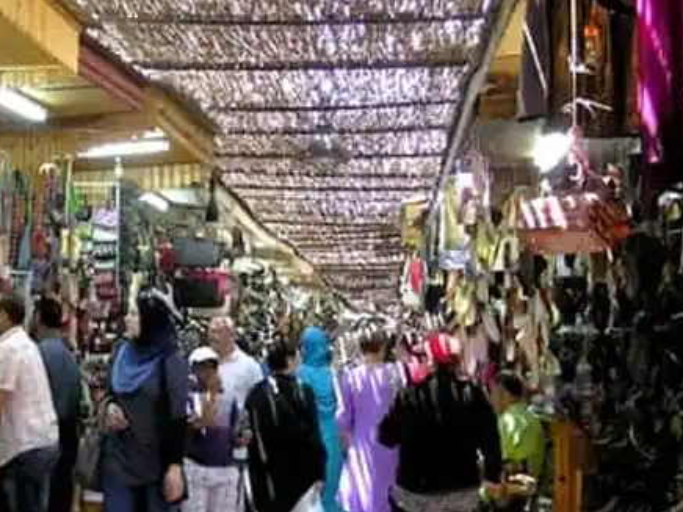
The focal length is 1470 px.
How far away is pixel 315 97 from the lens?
932 centimetres

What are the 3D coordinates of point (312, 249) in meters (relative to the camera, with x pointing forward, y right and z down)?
(25.23, -0.50, -0.11)

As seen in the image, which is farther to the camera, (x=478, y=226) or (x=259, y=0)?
(x=478, y=226)

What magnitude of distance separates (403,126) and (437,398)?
12.7 feet

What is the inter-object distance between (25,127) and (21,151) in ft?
0.53

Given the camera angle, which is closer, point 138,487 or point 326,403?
point 138,487

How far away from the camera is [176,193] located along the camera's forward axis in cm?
1374

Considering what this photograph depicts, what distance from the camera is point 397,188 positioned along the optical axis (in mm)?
15643

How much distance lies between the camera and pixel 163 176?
11465mm

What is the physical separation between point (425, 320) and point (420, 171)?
4.02 meters

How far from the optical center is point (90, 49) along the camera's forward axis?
753cm

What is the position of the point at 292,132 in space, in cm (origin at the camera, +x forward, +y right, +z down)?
(1076, -36, -91)

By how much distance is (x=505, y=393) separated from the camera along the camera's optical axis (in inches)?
364

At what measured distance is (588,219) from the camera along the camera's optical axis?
544cm

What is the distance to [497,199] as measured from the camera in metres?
9.87

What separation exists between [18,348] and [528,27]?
2.87m

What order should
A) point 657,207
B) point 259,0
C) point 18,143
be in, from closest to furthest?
point 657,207, point 259,0, point 18,143

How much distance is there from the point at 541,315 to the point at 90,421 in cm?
274

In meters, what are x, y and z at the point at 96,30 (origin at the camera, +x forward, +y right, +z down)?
(7.29, -1.23, -1.13)

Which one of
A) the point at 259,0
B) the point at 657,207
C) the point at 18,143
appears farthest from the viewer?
the point at 18,143

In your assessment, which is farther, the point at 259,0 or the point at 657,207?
the point at 259,0

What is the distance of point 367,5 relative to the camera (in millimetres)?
6902

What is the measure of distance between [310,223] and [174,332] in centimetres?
1175
